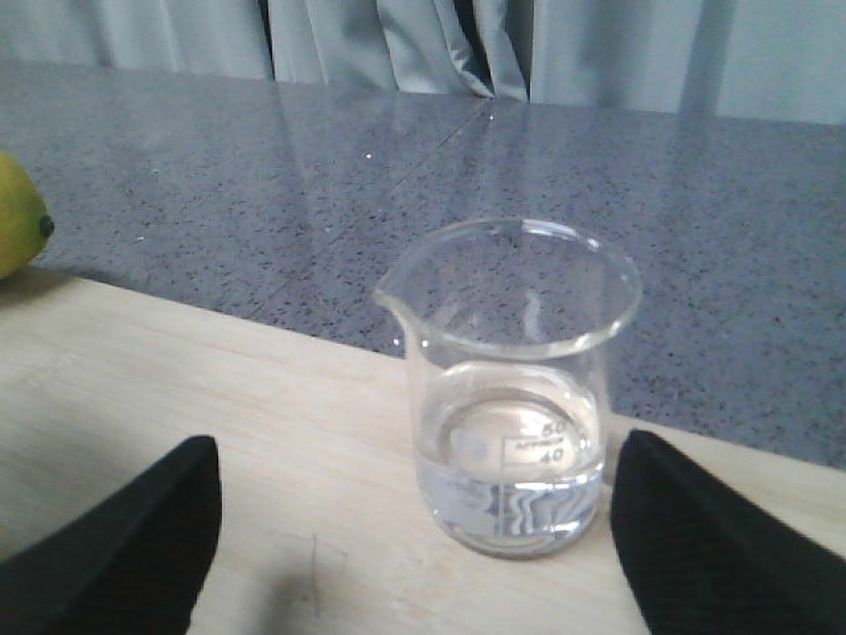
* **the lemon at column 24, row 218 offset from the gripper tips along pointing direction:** 5.3 in
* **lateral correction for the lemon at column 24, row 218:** left
